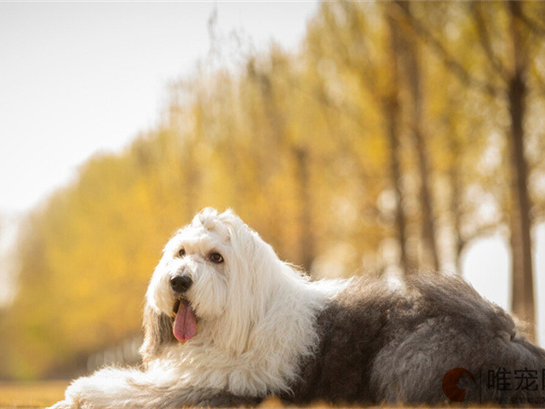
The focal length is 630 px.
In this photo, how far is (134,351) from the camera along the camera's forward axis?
2711cm

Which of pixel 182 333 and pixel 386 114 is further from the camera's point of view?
pixel 386 114

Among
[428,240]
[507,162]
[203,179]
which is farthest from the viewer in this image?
[203,179]

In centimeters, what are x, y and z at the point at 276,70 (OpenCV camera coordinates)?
(11, -383, 1813)

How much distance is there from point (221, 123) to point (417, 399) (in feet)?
50.5

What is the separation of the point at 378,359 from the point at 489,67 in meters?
11.3

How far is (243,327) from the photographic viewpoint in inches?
214

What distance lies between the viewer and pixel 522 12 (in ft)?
36.0

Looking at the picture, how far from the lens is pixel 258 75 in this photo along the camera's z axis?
17.2 m

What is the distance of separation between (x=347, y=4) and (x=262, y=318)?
13.5 metres

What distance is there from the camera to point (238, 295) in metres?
5.50

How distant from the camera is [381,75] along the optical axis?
15.4m

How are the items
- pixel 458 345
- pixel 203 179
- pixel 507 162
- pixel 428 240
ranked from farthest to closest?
pixel 203 179
pixel 507 162
pixel 428 240
pixel 458 345

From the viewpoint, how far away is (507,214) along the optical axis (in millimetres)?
18973

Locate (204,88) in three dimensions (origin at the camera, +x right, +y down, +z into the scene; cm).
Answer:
(-219, -376, 2048)

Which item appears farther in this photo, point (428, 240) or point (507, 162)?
point (507, 162)

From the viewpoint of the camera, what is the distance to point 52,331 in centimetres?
3402

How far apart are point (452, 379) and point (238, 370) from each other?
5.65 feet

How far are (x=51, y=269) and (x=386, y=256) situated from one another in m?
19.8

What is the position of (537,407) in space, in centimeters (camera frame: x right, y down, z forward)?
(206, 157, 496)

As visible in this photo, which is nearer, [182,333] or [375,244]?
[182,333]

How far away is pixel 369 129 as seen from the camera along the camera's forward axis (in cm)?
1732

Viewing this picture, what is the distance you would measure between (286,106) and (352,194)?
326cm
